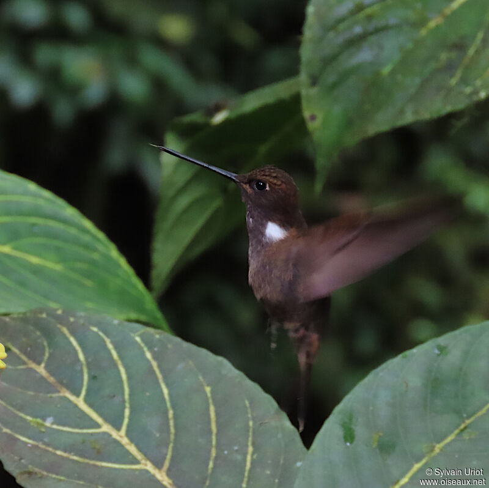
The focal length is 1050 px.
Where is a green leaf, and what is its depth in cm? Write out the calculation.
Pixel: (208, 192)
Opposite edges: (151, 282), (294, 78)
Apparent size = sqrt((294 - 151)^2 + (282 - 78)^2) = 249 px
Physical size ≈ 9.8 cm
Depth = focal length * physical size / apparent size = 1050 * 9.8 / 249 = 41.3 cm
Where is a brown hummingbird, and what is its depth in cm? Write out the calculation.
Pixel: (314, 253)
Opposite edges: (158, 145), (448, 219)
Apparent size = sqrt((448 - 158)^2 + (219 - 145)^2) = 299 px
Physical size ≈ 9.9 cm
Depth = focal length * physical size / apparent size = 1050 * 9.9 / 299 = 34.8 cm
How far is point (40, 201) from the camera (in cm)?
42.3
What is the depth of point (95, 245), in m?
0.419
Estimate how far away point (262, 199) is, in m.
0.346
